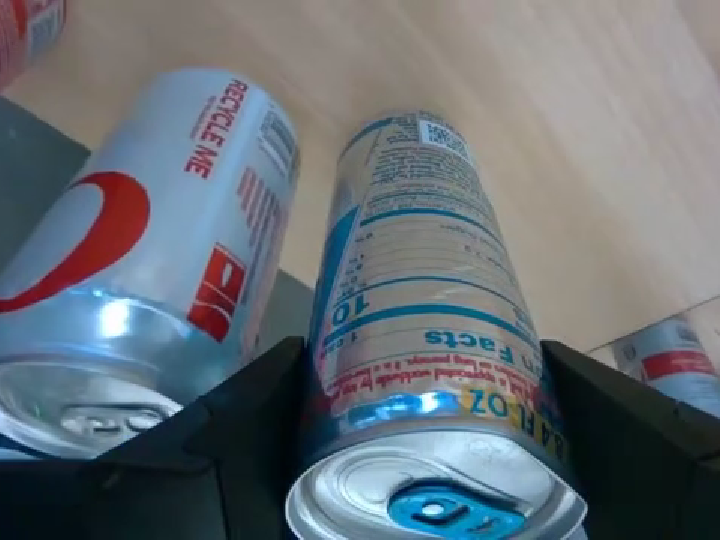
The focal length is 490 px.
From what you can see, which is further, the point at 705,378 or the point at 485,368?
the point at 705,378

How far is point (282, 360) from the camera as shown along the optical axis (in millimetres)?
91

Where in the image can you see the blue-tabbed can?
(419, 315)

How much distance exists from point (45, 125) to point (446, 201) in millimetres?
173

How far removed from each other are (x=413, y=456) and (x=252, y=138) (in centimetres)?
11.7

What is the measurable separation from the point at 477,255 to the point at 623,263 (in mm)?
171

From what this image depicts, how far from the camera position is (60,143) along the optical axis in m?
0.207

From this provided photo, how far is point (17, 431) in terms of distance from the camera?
0.400 ft

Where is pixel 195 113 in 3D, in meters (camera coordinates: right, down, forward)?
(-0.050, -0.048, 0.150)

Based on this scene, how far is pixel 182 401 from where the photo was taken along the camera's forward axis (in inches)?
4.31

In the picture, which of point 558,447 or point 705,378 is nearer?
point 558,447

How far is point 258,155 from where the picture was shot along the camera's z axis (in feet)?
0.508

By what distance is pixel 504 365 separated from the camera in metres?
0.081

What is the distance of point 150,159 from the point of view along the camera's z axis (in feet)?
0.436

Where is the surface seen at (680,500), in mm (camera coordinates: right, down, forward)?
(41, 29, 59)

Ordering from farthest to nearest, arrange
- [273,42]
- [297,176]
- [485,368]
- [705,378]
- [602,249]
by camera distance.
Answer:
[705,378]
[602,249]
[297,176]
[273,42]
[485,368]

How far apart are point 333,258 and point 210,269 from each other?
0.031m

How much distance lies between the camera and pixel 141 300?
0.106 meters
